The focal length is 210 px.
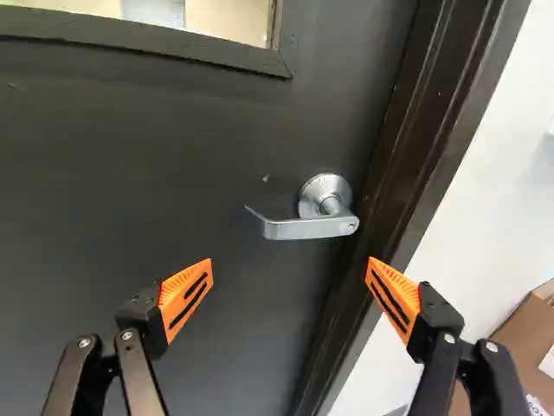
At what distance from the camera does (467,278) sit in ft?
1.293

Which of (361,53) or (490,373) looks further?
(361,53)

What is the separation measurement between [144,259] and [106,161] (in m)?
0.123

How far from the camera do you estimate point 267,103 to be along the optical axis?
0.723 ft

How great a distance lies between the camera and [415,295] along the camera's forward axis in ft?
0.431

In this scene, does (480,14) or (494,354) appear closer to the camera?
(494,354)

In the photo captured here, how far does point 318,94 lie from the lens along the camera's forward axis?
231 millimetres

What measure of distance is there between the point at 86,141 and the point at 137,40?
0.331ft

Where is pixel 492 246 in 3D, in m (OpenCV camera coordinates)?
(0.378, 0.054, 0.364)

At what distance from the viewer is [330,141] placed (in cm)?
26.3

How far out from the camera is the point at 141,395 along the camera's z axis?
79mm

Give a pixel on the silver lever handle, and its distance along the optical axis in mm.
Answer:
(308,228), 233 mm

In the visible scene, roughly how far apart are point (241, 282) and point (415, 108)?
327 mm

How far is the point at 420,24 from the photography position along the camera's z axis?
21.5 centimetres

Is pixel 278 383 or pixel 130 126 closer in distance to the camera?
pixel 130 126

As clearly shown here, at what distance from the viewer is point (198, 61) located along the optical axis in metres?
0.188

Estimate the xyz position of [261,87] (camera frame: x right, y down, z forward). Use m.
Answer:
(-0.023, -0.134, 0.212)

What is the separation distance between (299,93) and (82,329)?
41.9 centimetres

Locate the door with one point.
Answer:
[112, 182]
